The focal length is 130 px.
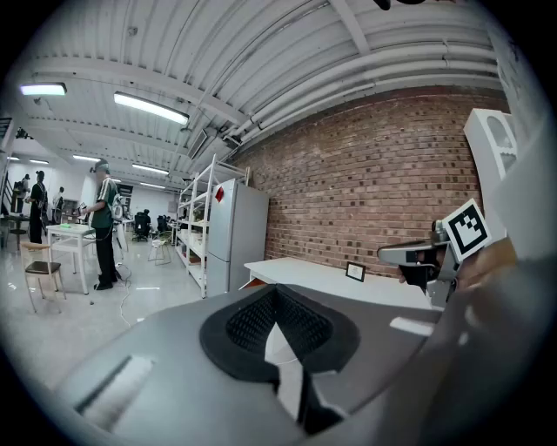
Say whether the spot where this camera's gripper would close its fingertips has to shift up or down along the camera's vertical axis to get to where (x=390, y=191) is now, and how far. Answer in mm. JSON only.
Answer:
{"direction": "up", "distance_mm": 305}

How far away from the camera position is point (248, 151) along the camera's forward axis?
2.325m

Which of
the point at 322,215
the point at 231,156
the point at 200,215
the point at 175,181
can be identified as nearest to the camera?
the point at 322,215

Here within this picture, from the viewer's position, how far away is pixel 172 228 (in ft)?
13.715

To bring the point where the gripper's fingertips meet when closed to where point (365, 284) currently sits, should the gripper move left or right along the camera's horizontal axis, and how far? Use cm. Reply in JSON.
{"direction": "right", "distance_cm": 56.2}

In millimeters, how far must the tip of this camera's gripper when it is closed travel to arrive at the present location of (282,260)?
1232

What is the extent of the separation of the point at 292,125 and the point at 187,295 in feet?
9.421

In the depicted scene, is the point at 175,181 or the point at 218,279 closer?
the point at 218,279

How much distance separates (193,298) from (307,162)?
230.2 cm

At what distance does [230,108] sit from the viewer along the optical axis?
65.43 inches

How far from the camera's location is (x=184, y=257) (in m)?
2.556

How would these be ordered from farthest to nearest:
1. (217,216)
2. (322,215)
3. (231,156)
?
1. (231,156)
2. (217,216)
3. (322,215)

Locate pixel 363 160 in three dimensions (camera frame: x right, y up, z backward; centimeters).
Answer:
(80.0, 56.7, -102.8)

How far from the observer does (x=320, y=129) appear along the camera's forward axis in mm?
1342

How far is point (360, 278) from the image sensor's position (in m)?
0.764

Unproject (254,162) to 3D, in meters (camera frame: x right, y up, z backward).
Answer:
(-0.387, 1.021, -2.133)

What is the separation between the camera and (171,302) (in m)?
1.253

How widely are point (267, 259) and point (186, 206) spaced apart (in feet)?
10.659

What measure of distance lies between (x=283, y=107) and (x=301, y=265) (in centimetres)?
206.1

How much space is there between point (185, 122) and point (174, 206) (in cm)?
427.8

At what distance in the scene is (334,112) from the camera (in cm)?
122.4

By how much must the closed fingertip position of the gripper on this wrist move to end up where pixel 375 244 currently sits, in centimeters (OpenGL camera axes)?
(80.1, -13.3, -81.6)

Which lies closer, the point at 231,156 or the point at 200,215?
the point at 200,215

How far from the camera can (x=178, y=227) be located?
3.640 meters

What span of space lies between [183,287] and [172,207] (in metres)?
4.233

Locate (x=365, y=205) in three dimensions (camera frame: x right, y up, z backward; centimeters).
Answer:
(76.0, 14.3, -100.8)

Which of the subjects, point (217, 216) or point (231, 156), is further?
point (231, 156)
